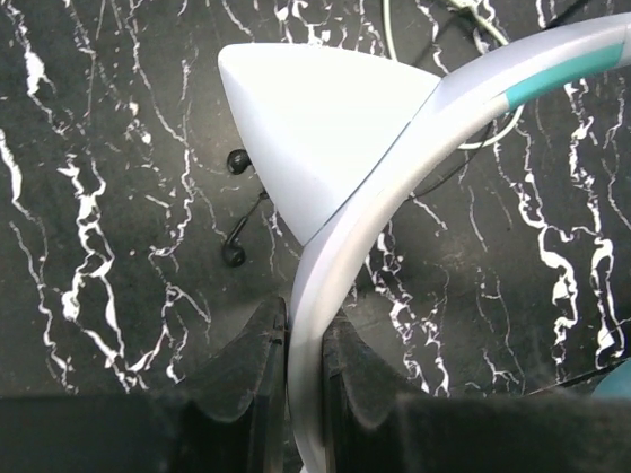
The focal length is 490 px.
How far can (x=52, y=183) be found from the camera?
0.34 meters

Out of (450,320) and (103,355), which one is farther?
(450,320)

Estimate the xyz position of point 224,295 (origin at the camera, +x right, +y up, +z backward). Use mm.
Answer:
(-68, -44, -361)

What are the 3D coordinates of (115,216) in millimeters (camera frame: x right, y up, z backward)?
(-142, 14, -346)

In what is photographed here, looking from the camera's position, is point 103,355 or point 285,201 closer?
point 285,201

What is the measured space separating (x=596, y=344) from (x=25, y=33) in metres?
0.50

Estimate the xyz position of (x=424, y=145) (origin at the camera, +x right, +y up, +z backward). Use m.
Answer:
(0.023, 0.019, -0.102)

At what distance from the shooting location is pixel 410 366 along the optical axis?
388 mm

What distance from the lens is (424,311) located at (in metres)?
0.39

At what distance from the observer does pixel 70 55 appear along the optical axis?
333mm

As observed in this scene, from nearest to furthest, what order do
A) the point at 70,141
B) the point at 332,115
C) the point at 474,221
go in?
the point at 332,115, the point at 70,141, the point at 474,221

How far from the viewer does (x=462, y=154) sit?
15.01 inches

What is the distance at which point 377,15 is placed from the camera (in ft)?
1.19

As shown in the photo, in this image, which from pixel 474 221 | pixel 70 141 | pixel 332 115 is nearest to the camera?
pixel 332 115

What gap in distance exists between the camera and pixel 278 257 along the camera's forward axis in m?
0.37

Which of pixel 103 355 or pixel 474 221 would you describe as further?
pixel 474 221

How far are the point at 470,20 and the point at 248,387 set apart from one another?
371 mm

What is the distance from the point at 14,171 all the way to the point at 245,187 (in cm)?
15.9

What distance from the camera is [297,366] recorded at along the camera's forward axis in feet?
0.38

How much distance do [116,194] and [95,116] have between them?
55mm

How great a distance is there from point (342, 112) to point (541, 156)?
0.34 metres

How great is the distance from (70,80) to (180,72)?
0.07 m

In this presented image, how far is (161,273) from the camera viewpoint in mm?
353
